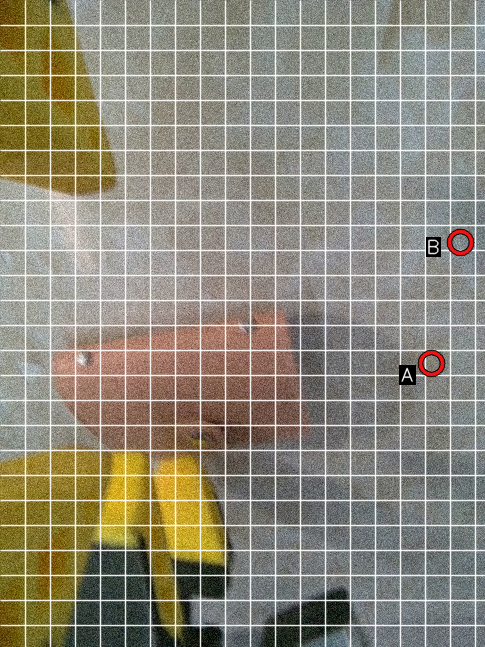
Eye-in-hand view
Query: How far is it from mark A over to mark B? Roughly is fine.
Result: 7cm.
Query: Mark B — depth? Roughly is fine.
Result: 16cm.
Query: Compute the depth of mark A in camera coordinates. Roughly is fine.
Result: 20cm.
